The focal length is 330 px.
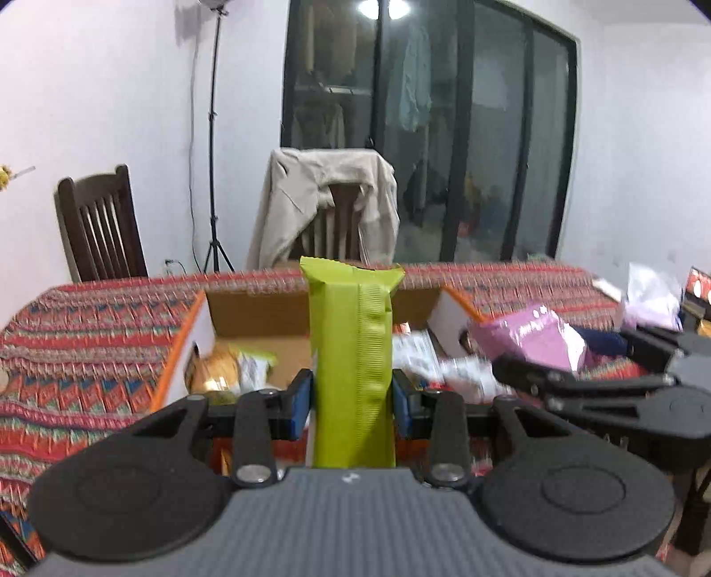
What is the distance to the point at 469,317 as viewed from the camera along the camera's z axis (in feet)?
1.26

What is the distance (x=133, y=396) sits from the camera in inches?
11.77

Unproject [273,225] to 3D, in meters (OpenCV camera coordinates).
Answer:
(-0.295, -0.264, 1.208)

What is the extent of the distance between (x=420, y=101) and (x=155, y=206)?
1943 millimetres

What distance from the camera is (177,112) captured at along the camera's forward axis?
124.9 centimetres

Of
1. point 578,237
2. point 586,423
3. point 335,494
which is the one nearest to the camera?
point 335,494

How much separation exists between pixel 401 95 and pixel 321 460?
98.71 inches

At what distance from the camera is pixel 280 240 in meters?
1.22

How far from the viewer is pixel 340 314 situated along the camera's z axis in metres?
0.15

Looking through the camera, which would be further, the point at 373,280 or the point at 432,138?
the point at 432,138

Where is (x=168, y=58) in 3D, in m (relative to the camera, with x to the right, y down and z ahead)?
(-0.839, -1.083, 1.050)

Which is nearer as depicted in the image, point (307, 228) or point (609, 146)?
point (307, 228)

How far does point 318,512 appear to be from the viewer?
48mm

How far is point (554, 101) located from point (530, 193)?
86.4 cm

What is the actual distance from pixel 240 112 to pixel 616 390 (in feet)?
6.09

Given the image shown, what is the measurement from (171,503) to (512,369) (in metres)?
0.18

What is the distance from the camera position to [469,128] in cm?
192.8

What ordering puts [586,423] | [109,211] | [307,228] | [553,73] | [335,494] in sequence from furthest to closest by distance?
[553,73] > [307,228] > [109,211] > [586,423] > [335,494]

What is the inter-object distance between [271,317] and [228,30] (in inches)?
68.33

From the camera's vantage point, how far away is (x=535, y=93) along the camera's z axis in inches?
76.43

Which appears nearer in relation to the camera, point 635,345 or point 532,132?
point 635,345

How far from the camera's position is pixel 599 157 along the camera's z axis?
2.02 m

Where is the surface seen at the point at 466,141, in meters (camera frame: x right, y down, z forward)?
(0.765, -1.032, 1.965)
